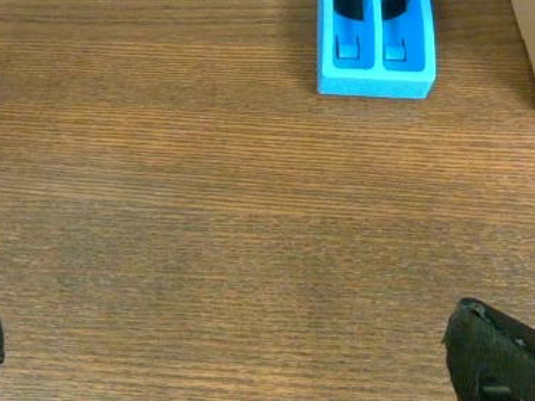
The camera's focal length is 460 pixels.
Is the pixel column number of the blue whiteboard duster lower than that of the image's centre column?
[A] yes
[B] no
B
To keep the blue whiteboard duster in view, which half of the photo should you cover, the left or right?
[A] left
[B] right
A
